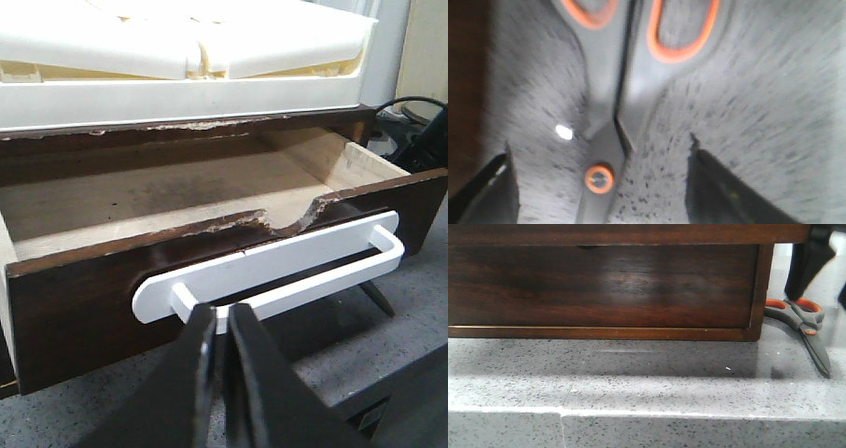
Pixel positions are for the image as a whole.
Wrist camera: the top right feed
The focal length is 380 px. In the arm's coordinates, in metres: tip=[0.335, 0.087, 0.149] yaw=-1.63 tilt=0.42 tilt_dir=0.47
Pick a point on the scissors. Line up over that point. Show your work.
Scissors: pixel (608, 92)
Going straight down, the gripper lands at: (623, 153)
Gap right in the image ≈ -0.005 m
Gap up in the image ≈ 0.026 m
Image right, in the arm's axes = (cos(yaw), sin(yaw)) = (cos(-1.63), sin(-1.63)) = (-0.059, -0.998)
Image up, in the arm's axes = (-sin(yaw), cos(yaw)) = (0.998, -0.059)
Move = gap right × image right + gap up × image up = -0.005 × (-0.059, -0.998) + 0.026 × (0.998, -0.059) = (0.026, 0.003) m
Goal = tip + move = (0.335, 0.087) + (0.026, 0.003) = (0.361, 0.090) m
Distance to move = √(0.026² + 0.003²) = 0.026 m
Lined up before the move (within 0.02 m)? 0.026 ≥ 0.02, so no
